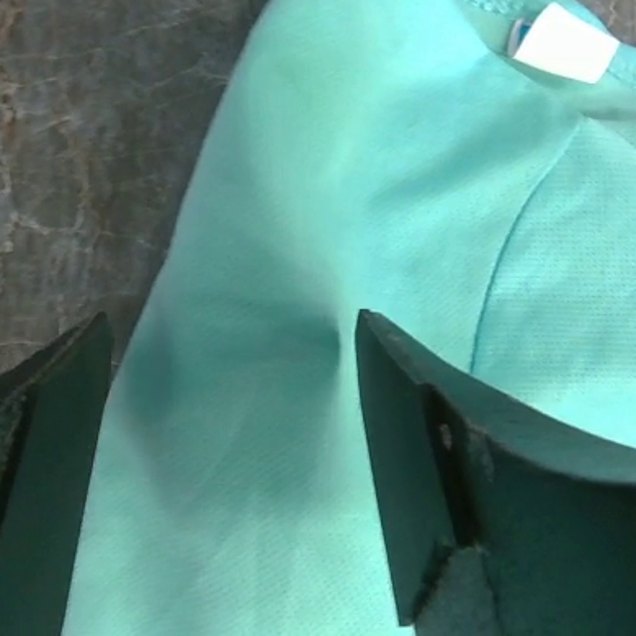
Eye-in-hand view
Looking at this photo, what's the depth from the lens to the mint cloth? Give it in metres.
0.173 m.
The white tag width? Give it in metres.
0.016 m.
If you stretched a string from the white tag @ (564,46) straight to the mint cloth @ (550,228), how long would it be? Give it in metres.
0.052 m.
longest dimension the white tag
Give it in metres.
0.028 m.
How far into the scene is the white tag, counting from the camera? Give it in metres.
0.179 m.
